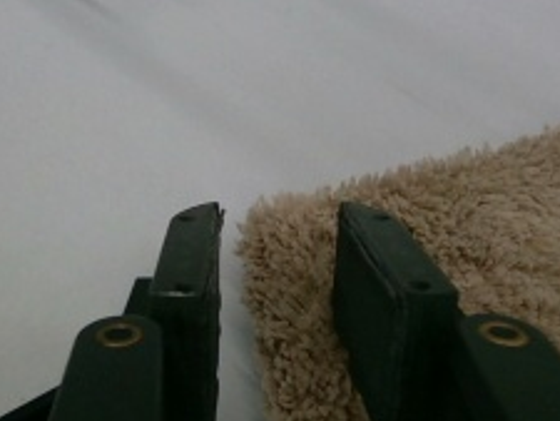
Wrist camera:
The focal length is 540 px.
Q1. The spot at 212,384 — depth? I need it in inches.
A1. It's 3.1 in away.

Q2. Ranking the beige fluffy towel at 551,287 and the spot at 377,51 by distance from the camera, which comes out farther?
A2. Farther: the spot at 377,51

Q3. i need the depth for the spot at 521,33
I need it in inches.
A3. Roughly 7.0 in from the viewpoint.

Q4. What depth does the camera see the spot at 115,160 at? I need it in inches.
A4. Looks like 5.8 in.

